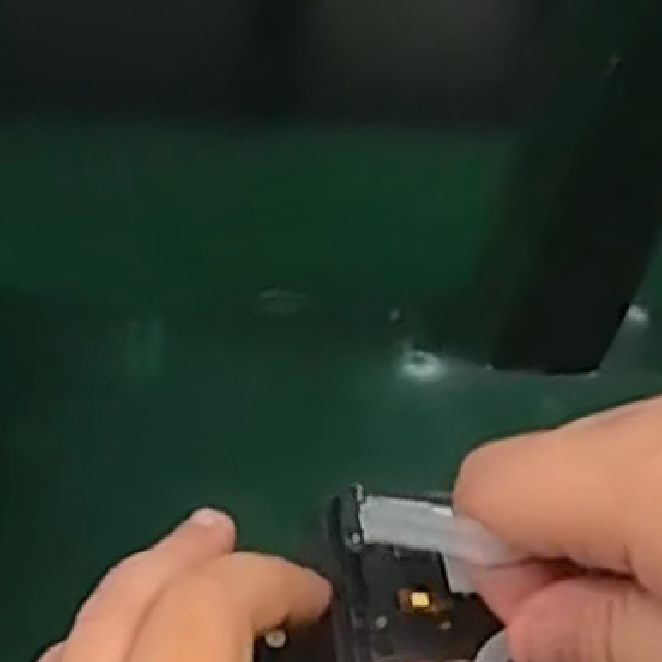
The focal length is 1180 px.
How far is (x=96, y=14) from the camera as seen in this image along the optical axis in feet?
2.076

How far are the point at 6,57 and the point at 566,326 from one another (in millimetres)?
347

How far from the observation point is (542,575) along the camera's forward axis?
0.236 m

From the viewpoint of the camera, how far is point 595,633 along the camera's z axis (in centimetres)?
22.8

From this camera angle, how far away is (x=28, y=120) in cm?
61.0

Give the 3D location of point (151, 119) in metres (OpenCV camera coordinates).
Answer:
(-0.098, -0.115, 0.645)

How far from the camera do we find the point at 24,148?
60.6 centimetres

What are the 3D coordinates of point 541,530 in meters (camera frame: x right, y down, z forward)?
(0.039, 0.038, 0.228)

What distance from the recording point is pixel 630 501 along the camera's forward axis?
21.5 cm

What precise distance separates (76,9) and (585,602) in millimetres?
492

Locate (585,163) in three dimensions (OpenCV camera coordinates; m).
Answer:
(0.073, -0.048, 0.364)

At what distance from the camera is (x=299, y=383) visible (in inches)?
16.01

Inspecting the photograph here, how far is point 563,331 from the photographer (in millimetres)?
407

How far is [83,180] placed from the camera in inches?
24.49
